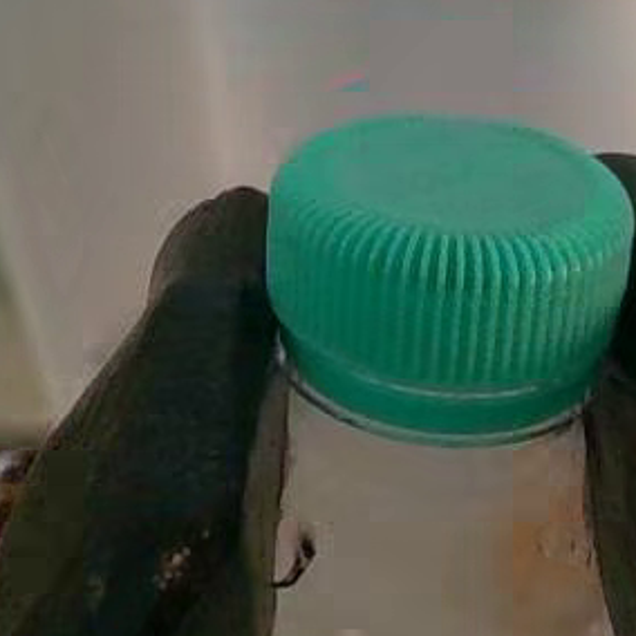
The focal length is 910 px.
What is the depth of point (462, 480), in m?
0.077
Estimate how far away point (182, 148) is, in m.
0.284
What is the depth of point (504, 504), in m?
0.079
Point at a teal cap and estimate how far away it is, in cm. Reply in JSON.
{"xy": [449, 269], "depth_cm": 6.6}
